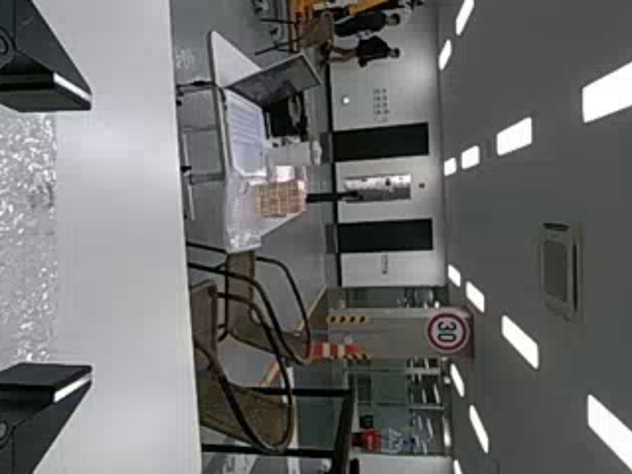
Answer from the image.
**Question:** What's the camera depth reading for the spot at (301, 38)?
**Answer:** 4.30 m

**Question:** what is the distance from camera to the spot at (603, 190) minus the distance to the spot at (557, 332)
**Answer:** -0.90 m

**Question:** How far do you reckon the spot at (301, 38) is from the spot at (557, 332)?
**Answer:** 3.77 m

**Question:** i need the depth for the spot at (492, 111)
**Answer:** 5.94 m

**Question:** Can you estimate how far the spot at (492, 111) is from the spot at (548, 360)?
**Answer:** 3.29 m

